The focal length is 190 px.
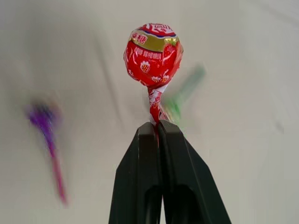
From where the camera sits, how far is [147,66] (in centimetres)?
8.5

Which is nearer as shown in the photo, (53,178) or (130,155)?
(130,155)

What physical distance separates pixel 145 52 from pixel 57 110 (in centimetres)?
11.6

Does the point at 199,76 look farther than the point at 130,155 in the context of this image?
Yes

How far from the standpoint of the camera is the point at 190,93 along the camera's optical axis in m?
0.200

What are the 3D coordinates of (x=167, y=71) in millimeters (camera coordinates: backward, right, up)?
(-87, 10, 19)

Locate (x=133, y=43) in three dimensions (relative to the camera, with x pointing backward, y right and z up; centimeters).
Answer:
(-8.6, -0.6, 3.2)

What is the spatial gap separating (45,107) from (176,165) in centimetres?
14.4

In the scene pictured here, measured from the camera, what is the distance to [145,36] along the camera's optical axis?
0.085 metres

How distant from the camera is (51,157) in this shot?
15.6 centimetres

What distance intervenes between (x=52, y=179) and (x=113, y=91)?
3.67 inches

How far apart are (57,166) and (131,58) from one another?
0.397 ft

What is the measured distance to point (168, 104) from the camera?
0.189 metres

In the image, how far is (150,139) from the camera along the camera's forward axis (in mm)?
76

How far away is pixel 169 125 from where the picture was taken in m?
0.090

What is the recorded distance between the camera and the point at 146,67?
8.5 centimetres

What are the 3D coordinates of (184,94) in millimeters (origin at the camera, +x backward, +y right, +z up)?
(-197, 41, 18)

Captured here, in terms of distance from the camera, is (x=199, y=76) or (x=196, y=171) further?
(x=199, y=76)

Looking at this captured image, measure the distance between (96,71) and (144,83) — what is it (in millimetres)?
106

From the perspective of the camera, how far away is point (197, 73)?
20.8cm
